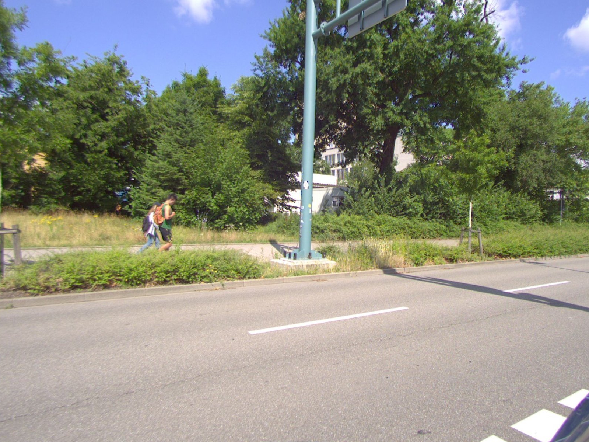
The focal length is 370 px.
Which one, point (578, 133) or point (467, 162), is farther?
point (578, 133)

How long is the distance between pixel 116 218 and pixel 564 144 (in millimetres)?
33586

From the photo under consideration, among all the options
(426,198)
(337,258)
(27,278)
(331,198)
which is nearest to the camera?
(27,278)

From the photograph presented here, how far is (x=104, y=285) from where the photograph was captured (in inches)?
278

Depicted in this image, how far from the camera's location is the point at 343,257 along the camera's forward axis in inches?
402

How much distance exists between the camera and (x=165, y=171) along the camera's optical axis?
58.1ft

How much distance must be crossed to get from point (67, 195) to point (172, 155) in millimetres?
12675

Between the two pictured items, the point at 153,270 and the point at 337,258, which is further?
the point at 337,258

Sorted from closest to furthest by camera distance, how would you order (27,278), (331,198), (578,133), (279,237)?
1. (27,278)
2. (279,237)
3. (578,133)
4. (331,198)

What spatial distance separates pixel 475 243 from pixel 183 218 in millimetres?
12719

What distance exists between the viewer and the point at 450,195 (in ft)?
72.5

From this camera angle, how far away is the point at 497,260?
42.3 ft

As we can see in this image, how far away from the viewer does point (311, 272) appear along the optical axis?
9.17m

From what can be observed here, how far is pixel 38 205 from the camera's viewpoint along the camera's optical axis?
69.7 ft

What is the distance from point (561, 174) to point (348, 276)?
90.6 feet

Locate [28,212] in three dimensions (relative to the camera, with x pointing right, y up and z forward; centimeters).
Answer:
(-1439, 47, 2016)

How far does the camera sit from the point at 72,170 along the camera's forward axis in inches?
854

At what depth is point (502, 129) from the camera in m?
27.2

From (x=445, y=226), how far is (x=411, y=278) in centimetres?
1345

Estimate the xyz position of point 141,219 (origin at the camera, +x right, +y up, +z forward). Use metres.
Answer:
(-4.30, 0.04, 10.41)

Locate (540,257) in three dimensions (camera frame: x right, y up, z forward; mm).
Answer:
(9781, -1394, 14296)

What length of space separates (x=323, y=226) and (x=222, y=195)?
4.91 m

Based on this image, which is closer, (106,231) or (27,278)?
(27,278)
